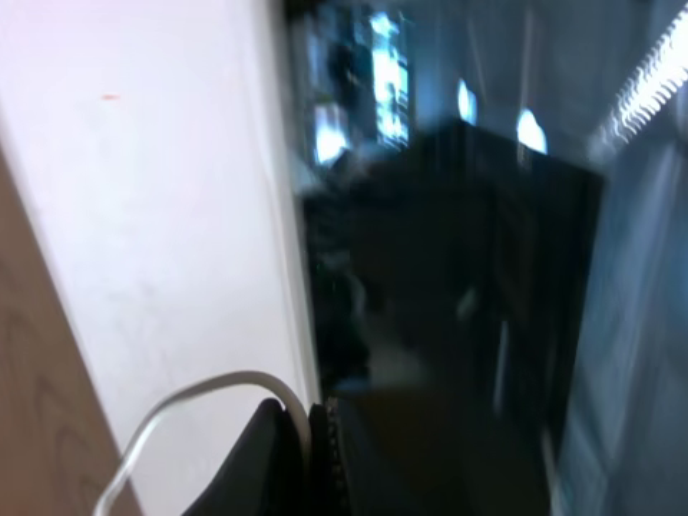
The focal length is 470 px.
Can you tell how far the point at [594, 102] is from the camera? 2.57 metres
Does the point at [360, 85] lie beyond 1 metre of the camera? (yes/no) Yes
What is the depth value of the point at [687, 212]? 2.27 metres
